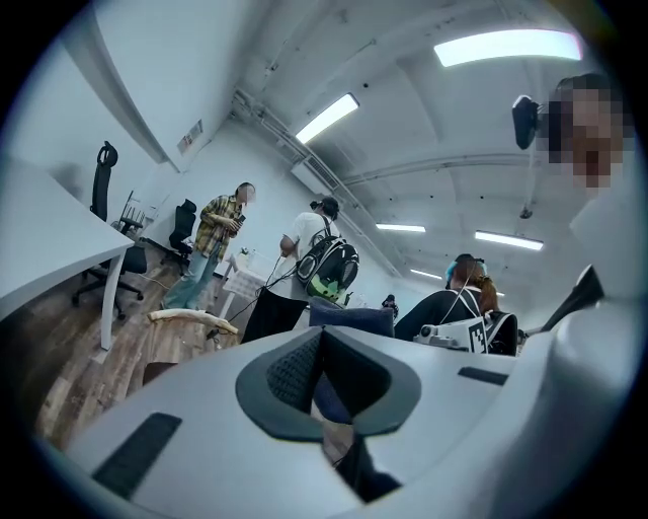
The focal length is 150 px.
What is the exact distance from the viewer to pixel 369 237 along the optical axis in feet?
15.72

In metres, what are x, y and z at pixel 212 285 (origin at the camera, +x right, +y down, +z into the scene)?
(-2.027, 0.568, 2.456)

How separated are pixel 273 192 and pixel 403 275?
5.53 meters

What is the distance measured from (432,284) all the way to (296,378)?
6701mm

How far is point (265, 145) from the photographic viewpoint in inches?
117.05

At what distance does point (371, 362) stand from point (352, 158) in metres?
3.63

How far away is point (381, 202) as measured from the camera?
394.8cm

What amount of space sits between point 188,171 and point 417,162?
14.141 ft

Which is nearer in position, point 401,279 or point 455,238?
point 455,238

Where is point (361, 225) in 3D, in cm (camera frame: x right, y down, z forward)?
(123.0, -89.3, 452.0)

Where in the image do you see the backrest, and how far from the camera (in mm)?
(188, 314), 494 mm

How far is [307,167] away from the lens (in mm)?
2986

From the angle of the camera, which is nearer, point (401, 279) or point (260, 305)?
point (260, 305)

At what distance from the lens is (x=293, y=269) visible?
1.07 meters

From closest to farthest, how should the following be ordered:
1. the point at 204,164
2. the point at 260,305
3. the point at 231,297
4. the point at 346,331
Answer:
the point at 346,331 → the point at 260,305 → the point at 231,297 → the point at 204,164

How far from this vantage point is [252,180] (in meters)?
3.01

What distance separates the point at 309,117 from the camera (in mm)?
2106

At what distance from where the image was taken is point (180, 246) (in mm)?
2023

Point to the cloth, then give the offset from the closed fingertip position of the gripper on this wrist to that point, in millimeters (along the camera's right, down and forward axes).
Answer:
[351, 316], offset (25, 15, 49)
